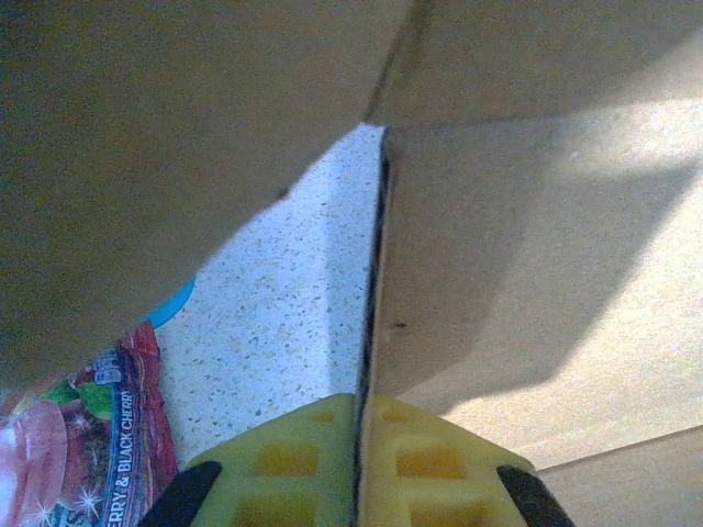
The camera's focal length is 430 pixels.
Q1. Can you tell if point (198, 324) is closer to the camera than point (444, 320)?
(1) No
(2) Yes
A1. 1

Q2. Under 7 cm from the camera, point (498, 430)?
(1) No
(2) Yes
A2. 1

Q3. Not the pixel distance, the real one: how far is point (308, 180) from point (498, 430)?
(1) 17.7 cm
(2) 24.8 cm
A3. 2

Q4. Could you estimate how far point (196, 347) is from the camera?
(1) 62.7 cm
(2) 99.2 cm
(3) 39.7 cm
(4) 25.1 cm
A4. 4

